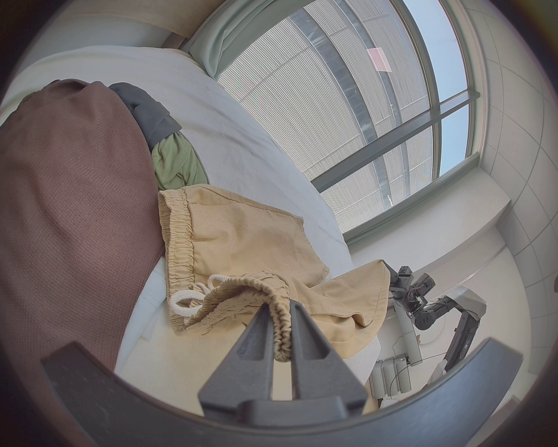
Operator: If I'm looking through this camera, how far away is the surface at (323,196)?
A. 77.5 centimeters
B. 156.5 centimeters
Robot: B
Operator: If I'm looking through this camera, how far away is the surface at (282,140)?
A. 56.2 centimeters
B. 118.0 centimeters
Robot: B
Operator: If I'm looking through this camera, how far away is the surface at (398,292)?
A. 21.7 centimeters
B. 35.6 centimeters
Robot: B
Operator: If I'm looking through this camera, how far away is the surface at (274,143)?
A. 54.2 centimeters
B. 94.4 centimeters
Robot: B
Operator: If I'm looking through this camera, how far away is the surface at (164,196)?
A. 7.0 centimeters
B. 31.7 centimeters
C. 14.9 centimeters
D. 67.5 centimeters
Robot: C
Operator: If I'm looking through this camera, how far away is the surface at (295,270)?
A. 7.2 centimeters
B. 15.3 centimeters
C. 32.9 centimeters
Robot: C
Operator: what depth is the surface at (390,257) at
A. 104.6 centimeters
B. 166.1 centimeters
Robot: B
